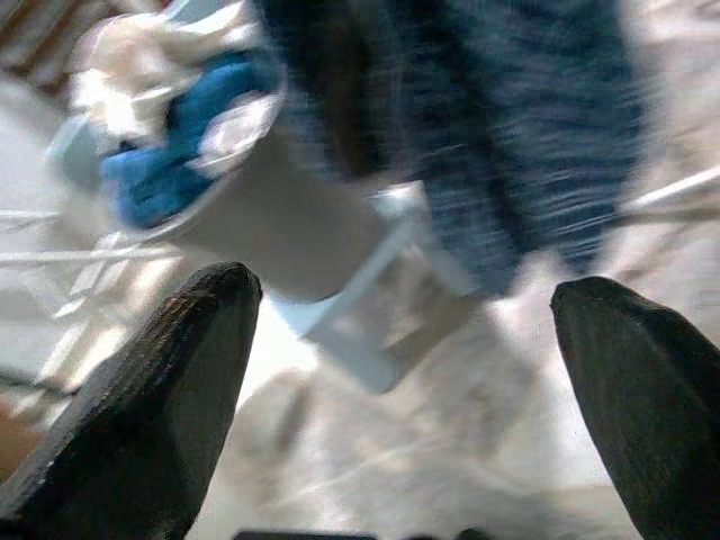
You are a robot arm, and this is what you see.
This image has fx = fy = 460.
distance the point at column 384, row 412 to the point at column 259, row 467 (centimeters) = 32.1
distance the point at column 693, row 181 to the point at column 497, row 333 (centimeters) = 42.2
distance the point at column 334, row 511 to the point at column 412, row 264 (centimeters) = 51.2
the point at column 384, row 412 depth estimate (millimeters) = 888
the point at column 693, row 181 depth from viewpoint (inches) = 30.6
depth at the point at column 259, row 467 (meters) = 0.983
